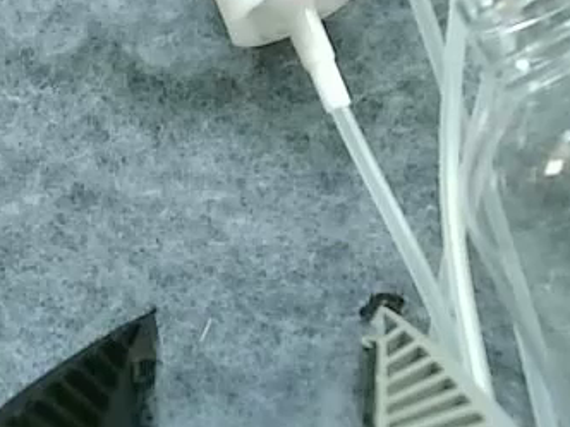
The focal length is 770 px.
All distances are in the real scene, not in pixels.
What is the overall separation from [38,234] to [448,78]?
75 millimetres

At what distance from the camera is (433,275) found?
133 mm

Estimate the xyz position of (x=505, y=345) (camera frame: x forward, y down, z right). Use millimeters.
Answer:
(133, 22, 36)

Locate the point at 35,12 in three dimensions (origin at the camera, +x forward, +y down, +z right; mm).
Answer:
(134, -36, -44)

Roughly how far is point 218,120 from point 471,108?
0.04 m

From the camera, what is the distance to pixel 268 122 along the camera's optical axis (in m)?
0.13

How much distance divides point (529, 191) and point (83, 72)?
77 mm

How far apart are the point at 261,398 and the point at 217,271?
2.3cm

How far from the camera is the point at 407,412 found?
10.5 cm

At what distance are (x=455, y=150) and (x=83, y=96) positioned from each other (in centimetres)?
6.4

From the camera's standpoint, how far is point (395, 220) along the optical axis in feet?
0.44

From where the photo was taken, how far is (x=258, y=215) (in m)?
0.13

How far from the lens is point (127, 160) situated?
0.437 ft

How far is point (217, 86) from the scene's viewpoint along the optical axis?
0.440 feet

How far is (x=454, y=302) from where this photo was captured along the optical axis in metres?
0.13

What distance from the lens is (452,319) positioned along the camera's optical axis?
13.1 centimetres

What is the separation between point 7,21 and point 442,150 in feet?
0.26

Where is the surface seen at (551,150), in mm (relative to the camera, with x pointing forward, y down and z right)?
(128, -10, 41)
